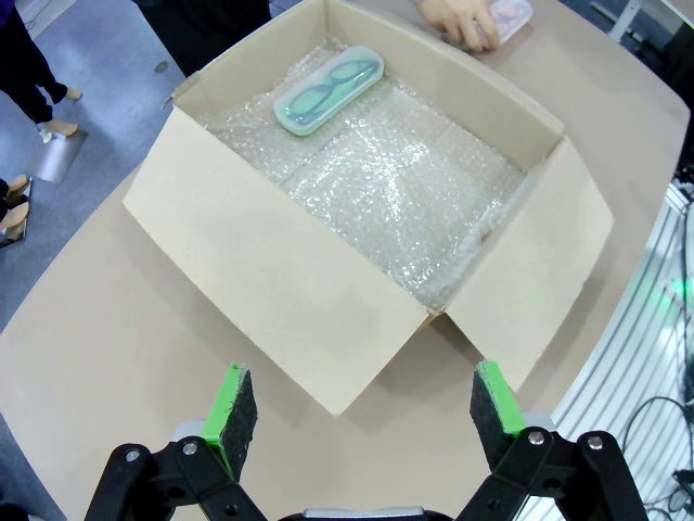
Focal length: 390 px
- Please determine how far apart the mint case at pixel (329,93) and the point at (458,154) are. Measure in mm. Reply in plain English.
- The mint case at pixel (329,93) and the point at (458,154) sit about 178 mm from each other.
- How far into the scene is the mint case at pixel (329,93), counting from the camera (mm)? Reply in plain English.
- Looking through the camera, the mint case at pixel (329,93) is about 459 mm away.
- distance camera the point at (123,300)
Measure in mm. Reply in plain English.
- The camera is separated from the point at (123,300) by 419 mm.
- Check the photo: how much farther is the point at (510,22) than the point at (458,154) (mm)? Reply in plain English.
- The point at (510,22) sits deeper in the scene than the point at (458,154), by 91 mm.
